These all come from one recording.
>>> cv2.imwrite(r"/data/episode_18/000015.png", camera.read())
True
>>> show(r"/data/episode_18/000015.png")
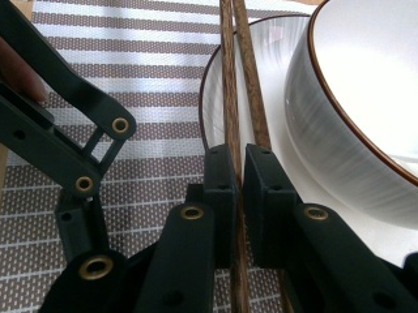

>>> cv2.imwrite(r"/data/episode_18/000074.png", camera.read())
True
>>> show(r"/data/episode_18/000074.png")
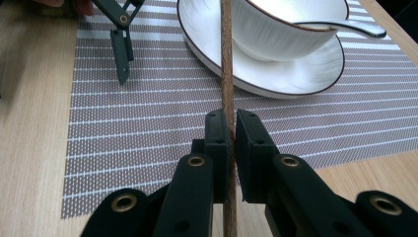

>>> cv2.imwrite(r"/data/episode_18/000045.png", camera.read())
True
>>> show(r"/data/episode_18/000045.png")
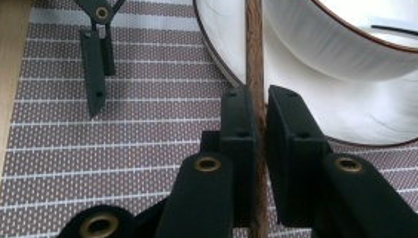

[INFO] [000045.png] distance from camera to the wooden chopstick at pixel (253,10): 11.5 cm
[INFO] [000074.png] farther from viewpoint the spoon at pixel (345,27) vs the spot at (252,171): The spoon at pixel (345,27)
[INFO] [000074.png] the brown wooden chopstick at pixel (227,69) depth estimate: 11.5 cm
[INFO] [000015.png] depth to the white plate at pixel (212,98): 13.8 cm
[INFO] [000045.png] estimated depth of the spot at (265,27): 20.4 cm
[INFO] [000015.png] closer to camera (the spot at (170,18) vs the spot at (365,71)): The spot at (365,71)
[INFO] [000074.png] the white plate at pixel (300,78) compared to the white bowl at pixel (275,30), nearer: The white bowl
